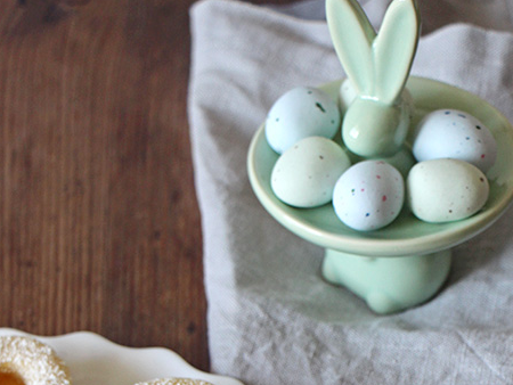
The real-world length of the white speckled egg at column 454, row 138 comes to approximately 32 mm.
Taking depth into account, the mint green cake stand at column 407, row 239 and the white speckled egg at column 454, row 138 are 46 mm apart.
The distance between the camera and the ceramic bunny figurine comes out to 568 mm.
